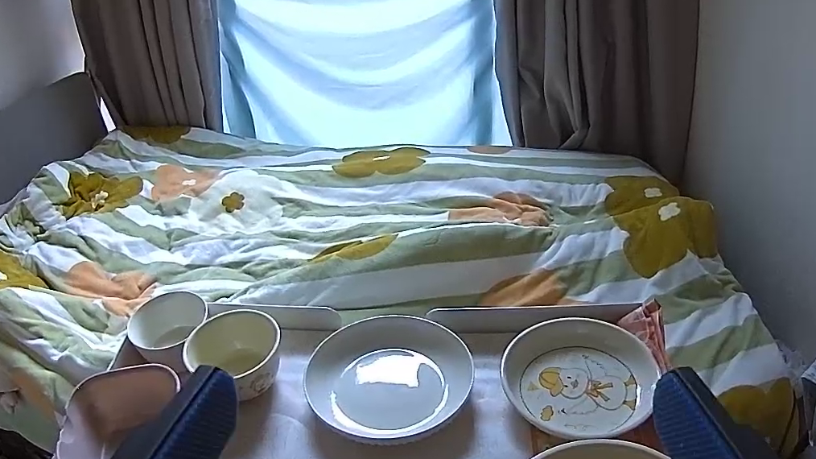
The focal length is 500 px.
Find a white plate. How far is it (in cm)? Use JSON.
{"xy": [390, 378], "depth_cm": 53.5}
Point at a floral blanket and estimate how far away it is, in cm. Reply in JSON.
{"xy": [224, 217], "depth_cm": 120.5}
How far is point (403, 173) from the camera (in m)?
1.32
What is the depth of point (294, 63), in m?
1.66
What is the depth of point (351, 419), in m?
0.48
